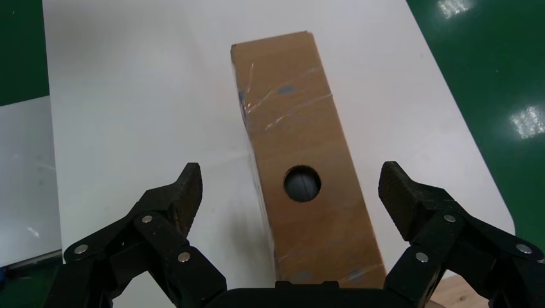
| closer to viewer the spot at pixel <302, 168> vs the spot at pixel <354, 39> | the spot at pixel <302, 168> |
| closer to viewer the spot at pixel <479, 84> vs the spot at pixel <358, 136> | the spot at pixel <358, 136> |
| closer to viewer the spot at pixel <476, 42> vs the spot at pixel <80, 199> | the spot at pixel <80, 199> |
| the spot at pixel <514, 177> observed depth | 1.131 m |
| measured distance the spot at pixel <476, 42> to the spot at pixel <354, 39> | 1.234 m |
